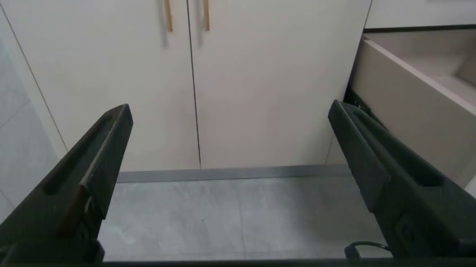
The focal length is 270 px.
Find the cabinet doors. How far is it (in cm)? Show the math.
Position in the image: (279, 70)
Edges: (194, 70), (349, 70)
Span in the image = 349 − 194 = 155 px
Physical span ≈ 40.6 cm
Depth = focal length × physical span / span in the image = 270 × 40.6 / 155 = 70.7 cm
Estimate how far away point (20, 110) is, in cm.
68.7
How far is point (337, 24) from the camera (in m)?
0.624
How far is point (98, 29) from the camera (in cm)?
61.4
